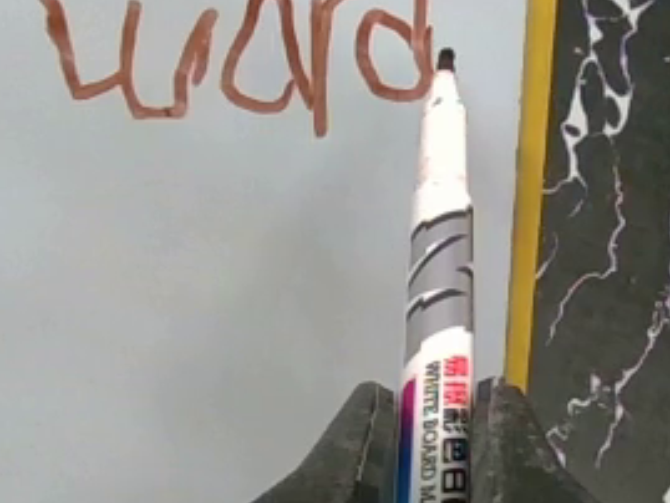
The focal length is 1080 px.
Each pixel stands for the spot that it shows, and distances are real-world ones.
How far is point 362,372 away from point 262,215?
50 millimetres

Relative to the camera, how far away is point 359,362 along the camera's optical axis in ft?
0.866

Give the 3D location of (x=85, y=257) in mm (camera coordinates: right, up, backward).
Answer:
(-52, -2, -242)

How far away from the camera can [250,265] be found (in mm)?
246

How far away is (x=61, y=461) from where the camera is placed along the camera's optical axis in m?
0.274

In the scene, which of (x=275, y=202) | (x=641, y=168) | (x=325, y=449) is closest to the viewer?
(x=325, y=449)

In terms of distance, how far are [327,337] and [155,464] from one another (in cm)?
5.7

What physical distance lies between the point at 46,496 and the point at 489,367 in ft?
0.377

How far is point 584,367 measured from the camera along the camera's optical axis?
1.302 ft

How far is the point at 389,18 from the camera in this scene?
0.218 m

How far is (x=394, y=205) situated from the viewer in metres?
0.241

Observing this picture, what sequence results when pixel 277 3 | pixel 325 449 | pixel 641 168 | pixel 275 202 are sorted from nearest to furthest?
pixel 325 449, pixel 277 3, pixel 275 202, pixel 641 168

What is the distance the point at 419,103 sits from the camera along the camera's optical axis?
22.8 cm

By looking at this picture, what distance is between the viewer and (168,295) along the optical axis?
0.249 m

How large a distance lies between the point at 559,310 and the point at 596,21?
0.427ft

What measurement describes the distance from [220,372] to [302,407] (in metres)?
0.023

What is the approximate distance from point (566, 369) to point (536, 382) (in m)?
0.013

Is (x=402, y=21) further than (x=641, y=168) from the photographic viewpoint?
No

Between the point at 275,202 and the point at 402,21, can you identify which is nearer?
the point at 402,21

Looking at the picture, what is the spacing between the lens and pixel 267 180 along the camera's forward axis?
0.235 m

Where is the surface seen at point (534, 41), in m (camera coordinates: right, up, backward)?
(0.042, 0.044, -0.223)

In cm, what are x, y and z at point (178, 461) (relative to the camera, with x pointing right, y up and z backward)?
(-3.8, -5.3, -27.7)
